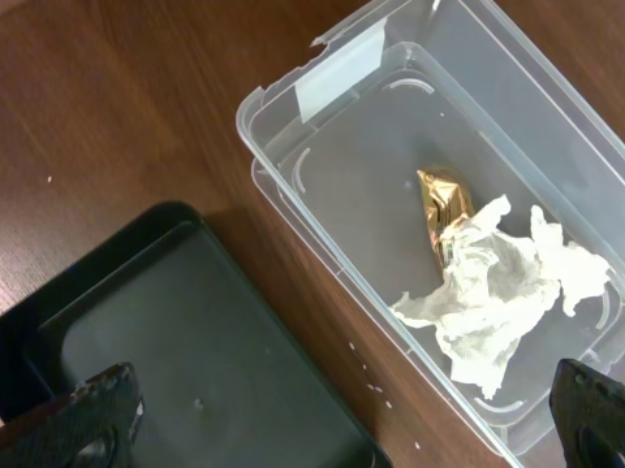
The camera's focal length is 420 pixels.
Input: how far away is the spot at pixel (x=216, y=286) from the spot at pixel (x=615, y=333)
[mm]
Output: 334 millimetres.
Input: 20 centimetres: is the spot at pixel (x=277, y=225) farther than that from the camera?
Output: Yes.
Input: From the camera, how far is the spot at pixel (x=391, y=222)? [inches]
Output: 13.8 inches.
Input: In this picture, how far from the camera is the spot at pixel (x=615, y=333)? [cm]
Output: 33.2 centimetres.
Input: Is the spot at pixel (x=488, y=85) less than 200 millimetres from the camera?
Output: No.
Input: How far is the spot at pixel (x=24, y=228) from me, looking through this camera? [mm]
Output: 361 millimetres.
